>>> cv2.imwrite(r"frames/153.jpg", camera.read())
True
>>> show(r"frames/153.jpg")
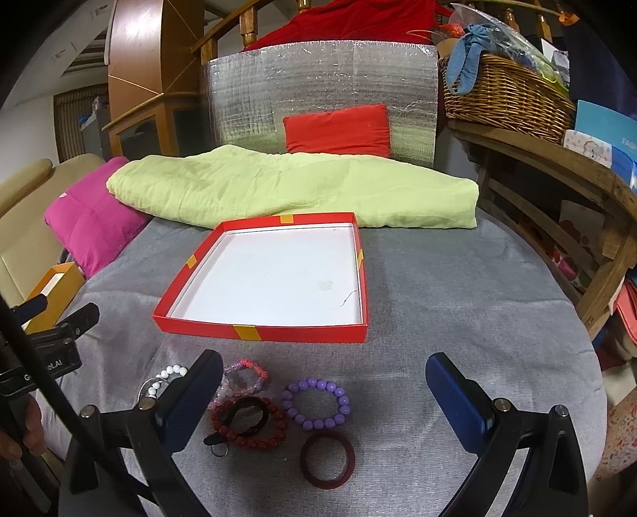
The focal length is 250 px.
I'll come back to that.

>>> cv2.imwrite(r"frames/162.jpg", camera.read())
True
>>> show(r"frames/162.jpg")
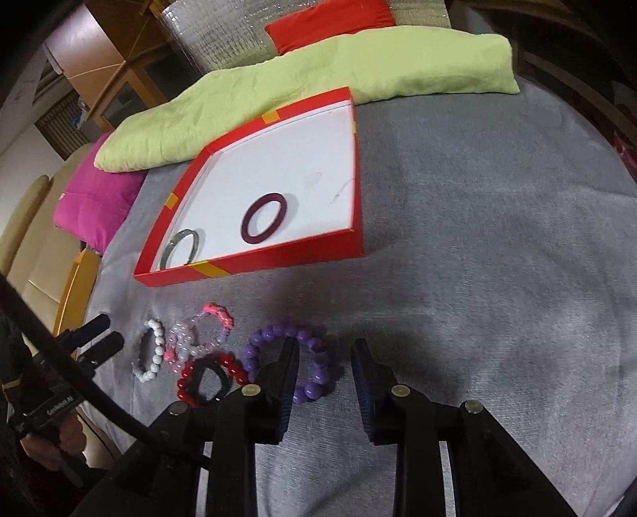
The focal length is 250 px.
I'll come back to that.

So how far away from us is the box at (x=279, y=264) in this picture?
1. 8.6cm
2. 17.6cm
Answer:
2
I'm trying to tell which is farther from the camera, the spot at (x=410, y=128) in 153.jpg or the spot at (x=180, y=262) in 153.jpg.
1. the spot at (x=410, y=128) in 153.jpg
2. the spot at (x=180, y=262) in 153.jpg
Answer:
1
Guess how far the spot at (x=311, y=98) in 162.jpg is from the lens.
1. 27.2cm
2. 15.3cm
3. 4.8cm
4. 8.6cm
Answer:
1
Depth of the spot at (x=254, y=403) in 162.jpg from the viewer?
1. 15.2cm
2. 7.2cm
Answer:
2
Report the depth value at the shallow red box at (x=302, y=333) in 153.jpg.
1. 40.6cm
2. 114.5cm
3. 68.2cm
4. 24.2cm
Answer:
4
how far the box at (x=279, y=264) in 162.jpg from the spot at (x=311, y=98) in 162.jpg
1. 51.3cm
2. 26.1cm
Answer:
2
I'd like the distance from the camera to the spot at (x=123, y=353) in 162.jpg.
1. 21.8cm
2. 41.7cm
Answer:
1
